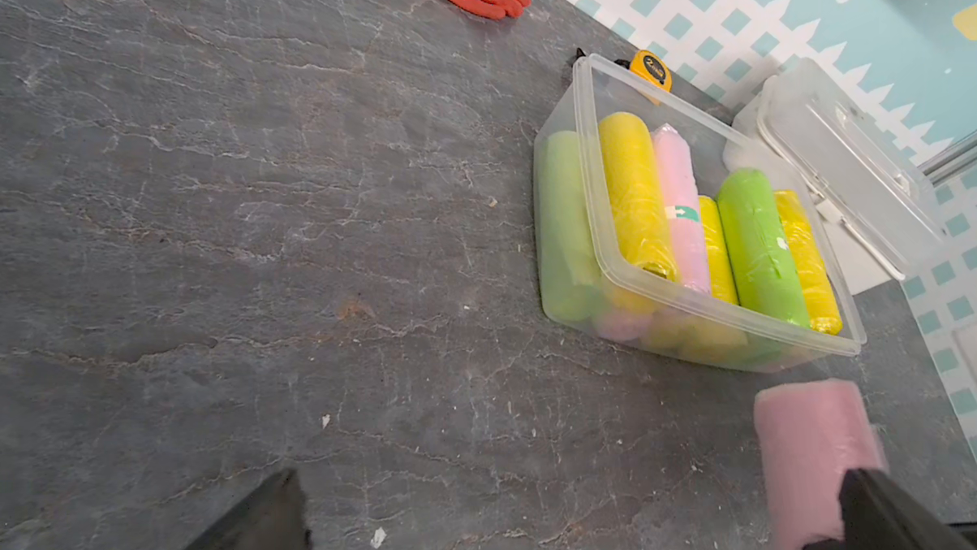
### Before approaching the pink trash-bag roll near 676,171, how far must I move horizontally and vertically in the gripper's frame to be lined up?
86 mm to the right, 86 mm down

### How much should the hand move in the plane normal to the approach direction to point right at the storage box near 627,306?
40 mm to the right, 134 mm down

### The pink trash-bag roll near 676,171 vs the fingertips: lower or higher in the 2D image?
higher

